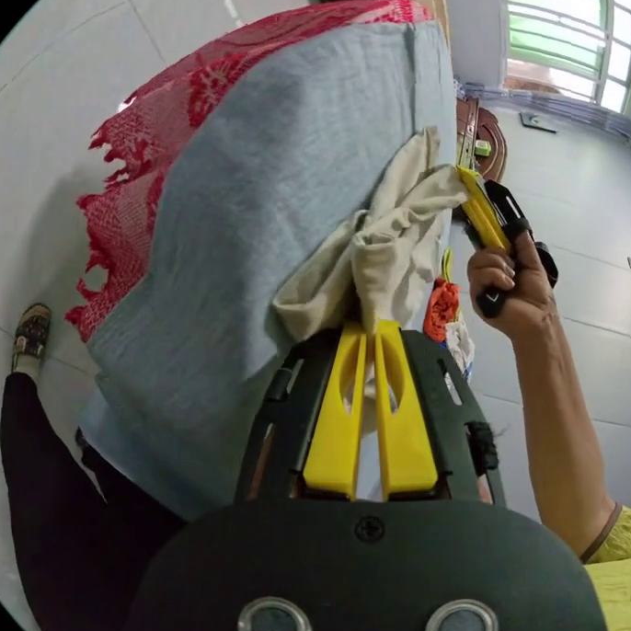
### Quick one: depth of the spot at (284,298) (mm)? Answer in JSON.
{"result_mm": 140}

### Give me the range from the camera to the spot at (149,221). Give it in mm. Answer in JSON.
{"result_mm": 155}

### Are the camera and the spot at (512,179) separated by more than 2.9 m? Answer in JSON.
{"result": false}

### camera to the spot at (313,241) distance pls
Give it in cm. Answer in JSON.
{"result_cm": 15.9}

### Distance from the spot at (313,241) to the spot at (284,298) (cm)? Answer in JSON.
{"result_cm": 4.4}

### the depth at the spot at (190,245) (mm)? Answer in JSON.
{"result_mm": 127}

